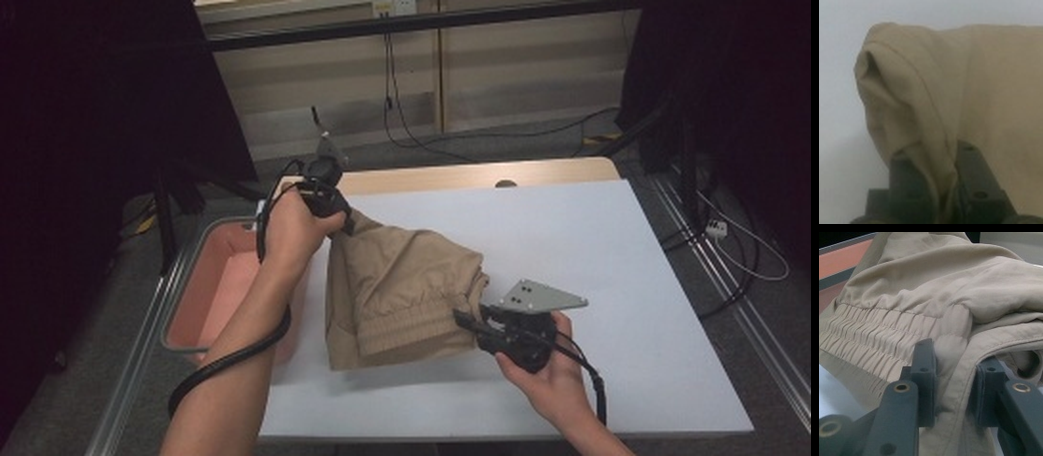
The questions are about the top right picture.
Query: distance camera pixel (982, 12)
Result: approx. 27.0 centimetres
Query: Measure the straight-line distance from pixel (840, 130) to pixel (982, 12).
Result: approx. 12.8 centimetres
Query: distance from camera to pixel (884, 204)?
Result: approx. 8.5 centimetres
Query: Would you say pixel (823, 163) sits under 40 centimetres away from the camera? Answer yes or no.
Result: yes
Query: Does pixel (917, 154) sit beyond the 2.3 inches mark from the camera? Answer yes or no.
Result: yes
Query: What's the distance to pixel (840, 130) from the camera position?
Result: approx. 24.0 centimetres
